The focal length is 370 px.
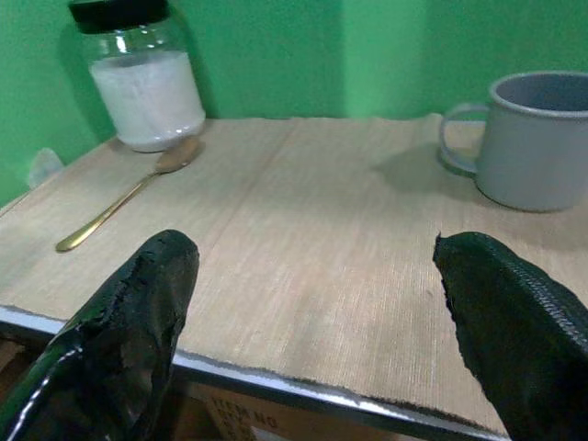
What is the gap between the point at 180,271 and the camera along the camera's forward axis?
8.8 centimetres

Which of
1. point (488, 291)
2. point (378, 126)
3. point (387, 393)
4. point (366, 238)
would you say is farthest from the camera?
point (378, 126)

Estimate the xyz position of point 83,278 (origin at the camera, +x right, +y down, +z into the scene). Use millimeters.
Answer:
(-166, 49, 295)

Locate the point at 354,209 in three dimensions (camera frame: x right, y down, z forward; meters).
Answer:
(0.052, -0.007, 0.318)

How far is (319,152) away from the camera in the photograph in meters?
0.400

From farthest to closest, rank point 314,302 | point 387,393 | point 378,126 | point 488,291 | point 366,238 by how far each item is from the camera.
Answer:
point 378,126 → point 366,238 → point 314,302 → point 387,393 → point 488,291

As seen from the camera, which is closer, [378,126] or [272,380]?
[272,380]

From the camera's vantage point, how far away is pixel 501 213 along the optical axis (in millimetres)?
287

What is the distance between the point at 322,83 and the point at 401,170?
0.159 metres

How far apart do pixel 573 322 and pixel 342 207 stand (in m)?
0.264

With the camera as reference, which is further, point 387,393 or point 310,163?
point 310,163

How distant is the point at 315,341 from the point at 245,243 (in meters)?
0.107

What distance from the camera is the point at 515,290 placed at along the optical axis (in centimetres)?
6.9

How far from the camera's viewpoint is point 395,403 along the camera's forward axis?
0.191m

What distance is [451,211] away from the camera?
0.980 ft

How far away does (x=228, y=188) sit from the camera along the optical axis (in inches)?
14.48

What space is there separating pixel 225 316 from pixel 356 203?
0.147 metres

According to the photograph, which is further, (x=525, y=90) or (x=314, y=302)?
(x=525, y=90)

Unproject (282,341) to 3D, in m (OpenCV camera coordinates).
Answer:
(-0.006, 0.076, 0.228)

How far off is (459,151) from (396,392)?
248 millimetres

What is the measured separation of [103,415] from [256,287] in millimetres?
205

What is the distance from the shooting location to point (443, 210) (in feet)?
0.987

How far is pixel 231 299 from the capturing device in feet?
0.850
